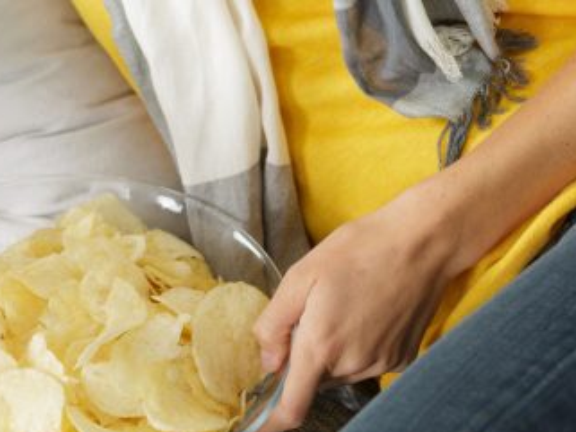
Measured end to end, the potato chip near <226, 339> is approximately 6.3 cm.
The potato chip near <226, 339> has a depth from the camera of 109.0 cm.
